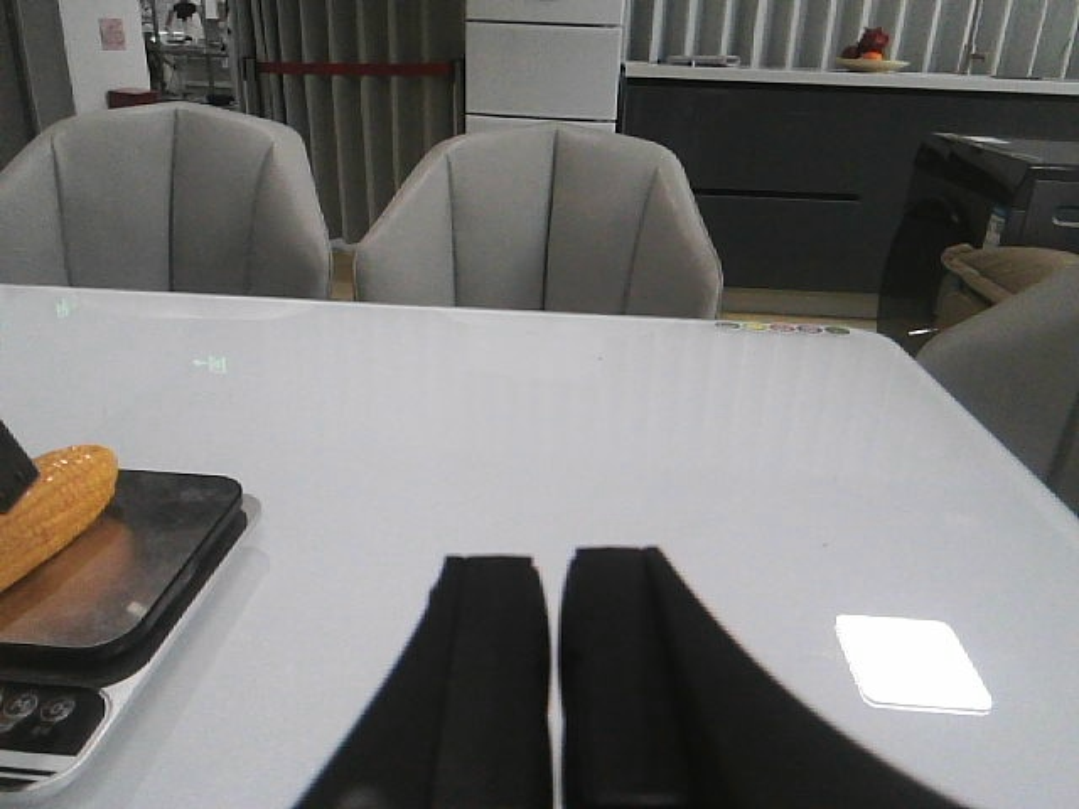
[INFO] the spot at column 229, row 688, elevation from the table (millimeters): 0
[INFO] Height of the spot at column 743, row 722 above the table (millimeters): 212
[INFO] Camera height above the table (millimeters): 268
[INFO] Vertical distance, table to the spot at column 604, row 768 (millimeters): 207
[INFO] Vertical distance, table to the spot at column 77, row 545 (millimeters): 39
